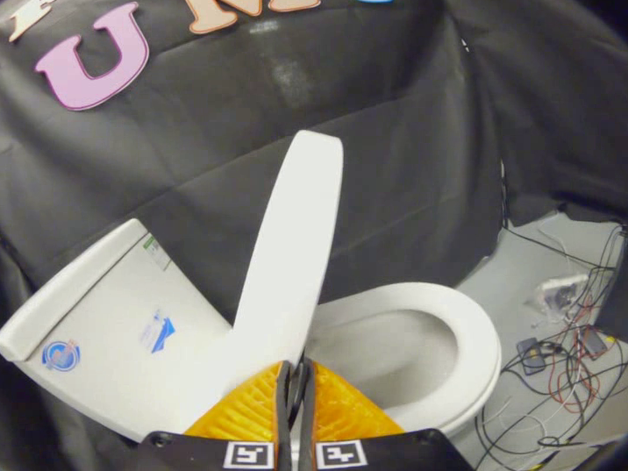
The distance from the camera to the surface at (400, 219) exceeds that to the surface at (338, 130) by 129 millimeters.
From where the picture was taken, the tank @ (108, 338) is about 276 millimeters away.
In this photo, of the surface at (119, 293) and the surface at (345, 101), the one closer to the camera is the surface at (119, 293).
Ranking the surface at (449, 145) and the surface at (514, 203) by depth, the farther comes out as the surface at (514, 203).
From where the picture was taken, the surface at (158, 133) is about 536 millimeters away.
